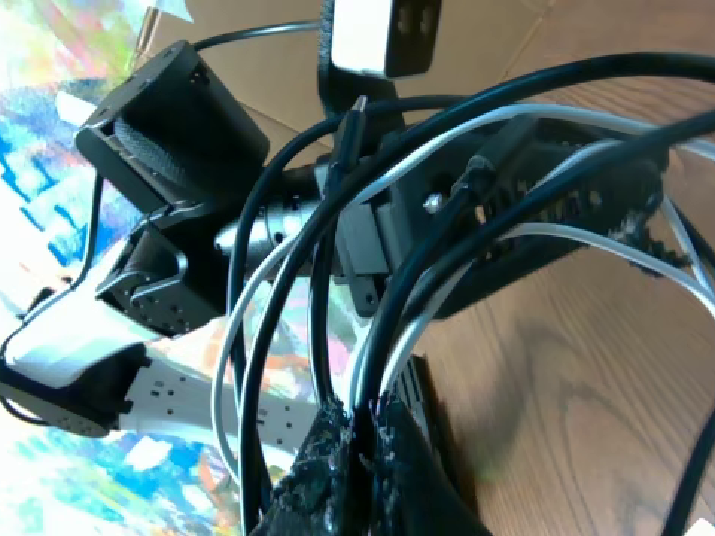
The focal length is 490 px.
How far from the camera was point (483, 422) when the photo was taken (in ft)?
1.789

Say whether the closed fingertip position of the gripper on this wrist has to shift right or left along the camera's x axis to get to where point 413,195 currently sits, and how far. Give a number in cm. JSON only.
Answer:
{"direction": "right", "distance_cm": 2.1}

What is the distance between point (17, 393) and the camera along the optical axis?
37.9 cm

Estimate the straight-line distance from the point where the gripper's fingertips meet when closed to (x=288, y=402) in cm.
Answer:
43.3

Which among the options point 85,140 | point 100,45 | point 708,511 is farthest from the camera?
point 100,45

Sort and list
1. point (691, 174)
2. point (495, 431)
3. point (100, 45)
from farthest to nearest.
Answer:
point (100, 45)
point (495, 431)
point (691, 174)

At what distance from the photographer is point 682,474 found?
323mm

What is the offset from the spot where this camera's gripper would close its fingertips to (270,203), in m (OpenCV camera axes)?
(-0.039, -0.065, 0.130)

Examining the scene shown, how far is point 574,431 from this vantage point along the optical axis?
429mm

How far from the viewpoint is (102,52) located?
2.730 ft

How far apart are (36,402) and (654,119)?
63.4 centimetres

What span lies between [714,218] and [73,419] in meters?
0.557

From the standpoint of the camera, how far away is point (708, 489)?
317 mm

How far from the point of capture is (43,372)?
370 millimetres

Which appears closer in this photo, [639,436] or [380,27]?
[380,27]

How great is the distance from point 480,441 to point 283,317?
662 mm

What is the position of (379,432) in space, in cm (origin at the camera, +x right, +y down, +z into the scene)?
(0.4, 2.7, 8.0)

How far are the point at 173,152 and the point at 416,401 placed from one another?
522 millimetres

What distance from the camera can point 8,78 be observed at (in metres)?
0.843

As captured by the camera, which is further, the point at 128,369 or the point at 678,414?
the point at 128,369

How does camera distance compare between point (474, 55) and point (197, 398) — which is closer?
point (197, 398)

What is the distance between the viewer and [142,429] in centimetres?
44.0

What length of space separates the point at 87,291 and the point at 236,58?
2.192 feet

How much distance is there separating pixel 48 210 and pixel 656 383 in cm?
104.5

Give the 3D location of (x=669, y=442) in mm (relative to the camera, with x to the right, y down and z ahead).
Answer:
(226, 127, 351)

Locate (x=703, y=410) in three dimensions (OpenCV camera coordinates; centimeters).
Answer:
(24.2, 9.9, 33.9)

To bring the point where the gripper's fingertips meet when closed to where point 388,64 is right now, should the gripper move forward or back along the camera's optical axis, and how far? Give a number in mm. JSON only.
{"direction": "forward", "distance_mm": 82}
